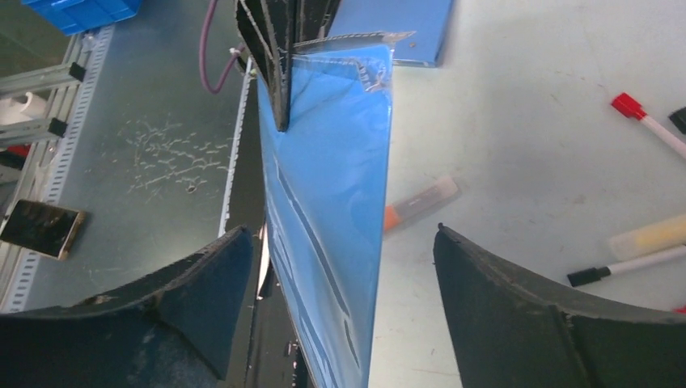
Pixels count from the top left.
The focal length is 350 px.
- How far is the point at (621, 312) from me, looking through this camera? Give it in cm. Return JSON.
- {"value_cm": 6.5}
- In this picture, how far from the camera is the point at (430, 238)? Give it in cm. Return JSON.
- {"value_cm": 38.7}
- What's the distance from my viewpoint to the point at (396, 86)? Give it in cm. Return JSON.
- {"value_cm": 46.4}
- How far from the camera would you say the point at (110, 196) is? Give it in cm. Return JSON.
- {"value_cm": 55.1}
